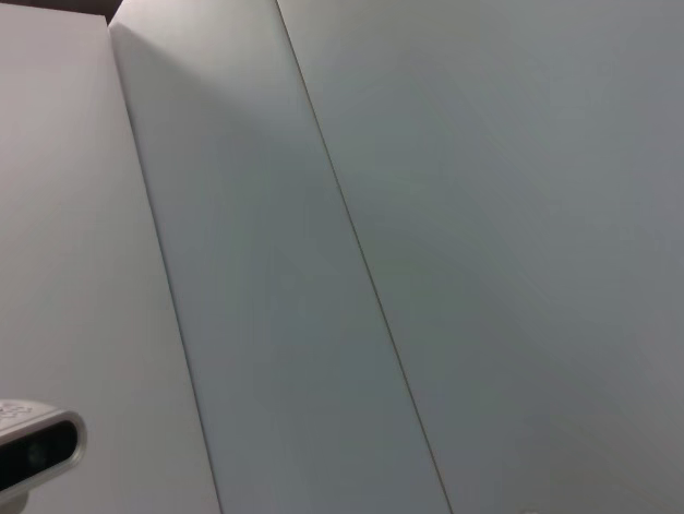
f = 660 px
### What is the distance between the camera and the spot at pixel 143,139?
40.1 inches

### Guess how far the spot at pixel 411,309 is from the lens.
24.7 inches

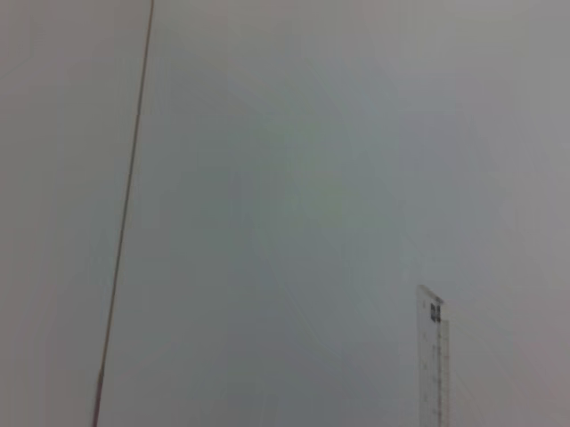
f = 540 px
### What is the distance between the camera and the spot at pixel 165,299?
17.5 inches

### Guess how far the spot at pixel 302,167 is from the lens.
16.6 inches

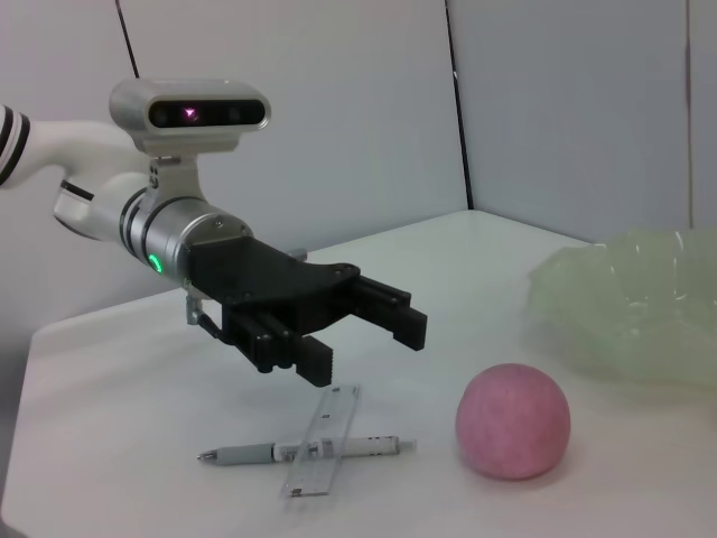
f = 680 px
### What is the distance between the camera and the spot at pixel 599,118?
27.4 inches

### Guess how far the spot at pixel 645,390 is from the lens.
18.5 inches

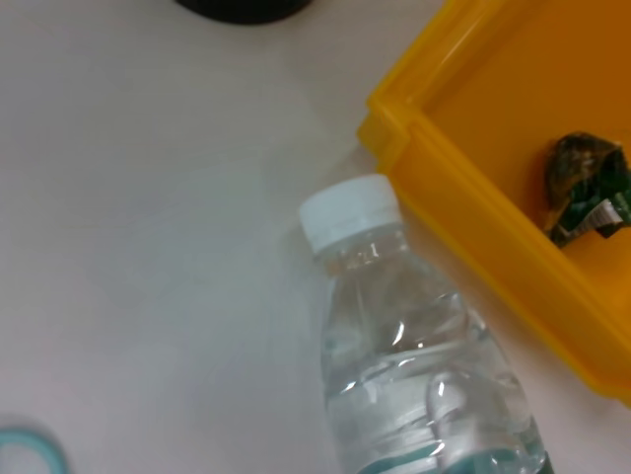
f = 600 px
### What is the distance between the camera and the spot at pixel 172,444?
7.8 inches

### Guess how far the spot at pixel 17,48 is from the lens.
8.5 inches

